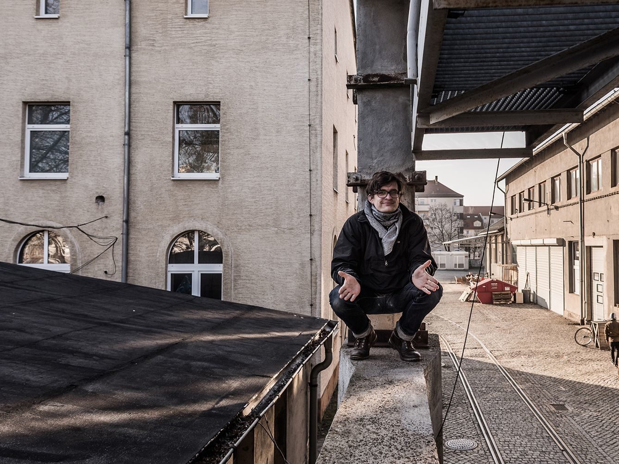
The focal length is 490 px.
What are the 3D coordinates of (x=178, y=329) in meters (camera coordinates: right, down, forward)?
(-1.14, 0.86, 4.49)

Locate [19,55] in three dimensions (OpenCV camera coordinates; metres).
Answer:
(-5.80, -3.58, 10.67)

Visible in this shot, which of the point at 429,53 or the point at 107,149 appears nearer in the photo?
the point at 429,53

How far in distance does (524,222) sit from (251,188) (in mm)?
23289

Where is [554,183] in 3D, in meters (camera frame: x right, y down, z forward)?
(11.98, -2.38, 22.76)

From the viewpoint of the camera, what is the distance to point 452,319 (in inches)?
863

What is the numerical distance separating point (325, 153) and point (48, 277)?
242 inches

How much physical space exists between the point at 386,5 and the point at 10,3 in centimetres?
966

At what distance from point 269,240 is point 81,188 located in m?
3.89

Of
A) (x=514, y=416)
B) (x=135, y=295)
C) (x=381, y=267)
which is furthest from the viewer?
(x=514, y=416)

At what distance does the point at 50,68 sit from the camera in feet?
34.8

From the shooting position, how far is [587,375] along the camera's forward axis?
11982 millimetres

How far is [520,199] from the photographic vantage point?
96.8 feet

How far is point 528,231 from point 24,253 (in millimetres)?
25273

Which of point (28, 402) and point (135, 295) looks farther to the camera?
point (135, 295)

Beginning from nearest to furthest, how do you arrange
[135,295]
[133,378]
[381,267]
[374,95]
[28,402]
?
[28,402]
[133,378]
[381,267]
[374,95]
[135,295]

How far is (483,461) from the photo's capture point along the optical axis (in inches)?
294

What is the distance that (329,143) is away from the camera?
11.4 meters

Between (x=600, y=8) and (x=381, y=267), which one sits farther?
(x=381, y=267)

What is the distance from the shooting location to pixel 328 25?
11.3 meters

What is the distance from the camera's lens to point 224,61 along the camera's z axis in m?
10.2

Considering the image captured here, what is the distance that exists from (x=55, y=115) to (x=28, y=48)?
4.62 feet

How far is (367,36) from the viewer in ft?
14.5
